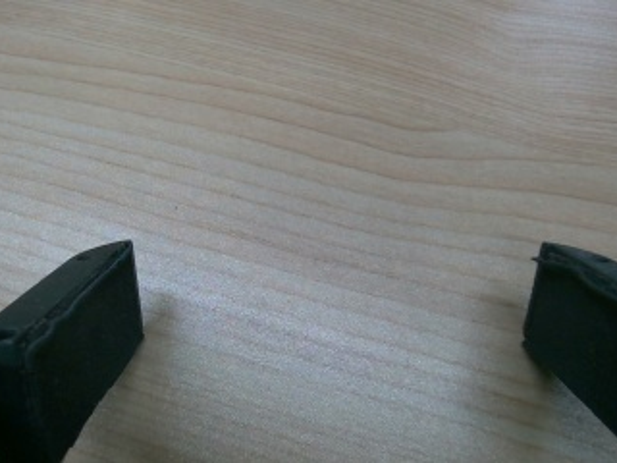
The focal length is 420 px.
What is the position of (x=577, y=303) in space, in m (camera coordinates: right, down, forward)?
(0.046, 0.012, 0.072)

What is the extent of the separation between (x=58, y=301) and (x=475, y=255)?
0.310ft

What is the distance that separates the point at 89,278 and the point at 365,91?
100 mm

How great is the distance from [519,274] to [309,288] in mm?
54

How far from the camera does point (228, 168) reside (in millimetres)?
120

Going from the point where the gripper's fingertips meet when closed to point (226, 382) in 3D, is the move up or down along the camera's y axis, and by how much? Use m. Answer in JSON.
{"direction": "down", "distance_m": 0.028}

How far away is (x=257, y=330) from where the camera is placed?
3.93 inches

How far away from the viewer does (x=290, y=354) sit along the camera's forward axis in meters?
0.10

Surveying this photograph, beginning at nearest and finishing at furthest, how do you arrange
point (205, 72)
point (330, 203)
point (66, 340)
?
point (66, 340), point (330, 203), point (205, 72)

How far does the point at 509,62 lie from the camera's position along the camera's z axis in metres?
0.14

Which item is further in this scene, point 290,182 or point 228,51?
point 228,51

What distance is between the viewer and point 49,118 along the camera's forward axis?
0.413 feet

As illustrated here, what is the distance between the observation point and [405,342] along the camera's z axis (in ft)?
0.33

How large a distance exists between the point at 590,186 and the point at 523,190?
0.02 m

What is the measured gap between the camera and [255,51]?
0.14 meters

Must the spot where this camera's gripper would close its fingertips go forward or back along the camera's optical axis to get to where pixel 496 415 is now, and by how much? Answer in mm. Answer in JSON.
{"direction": "back", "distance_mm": 19}

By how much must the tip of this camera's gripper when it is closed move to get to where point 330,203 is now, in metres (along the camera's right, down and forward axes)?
(0.001, -0.014, 0.003)

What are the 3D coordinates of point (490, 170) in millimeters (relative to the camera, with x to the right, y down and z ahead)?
(52, -17, 122)

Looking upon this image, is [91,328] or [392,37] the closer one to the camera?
[91,328]

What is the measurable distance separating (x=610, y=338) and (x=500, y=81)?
0.10 meters

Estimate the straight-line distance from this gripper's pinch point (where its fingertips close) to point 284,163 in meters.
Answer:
0.03

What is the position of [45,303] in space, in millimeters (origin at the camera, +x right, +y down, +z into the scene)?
(-40, 11, 62)

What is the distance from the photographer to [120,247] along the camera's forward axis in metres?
0.08

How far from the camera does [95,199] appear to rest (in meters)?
0.11

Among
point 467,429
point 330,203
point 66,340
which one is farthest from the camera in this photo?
point 330,203

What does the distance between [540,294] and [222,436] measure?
0.234 ft

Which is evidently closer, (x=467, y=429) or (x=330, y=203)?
(x=467, y=429)
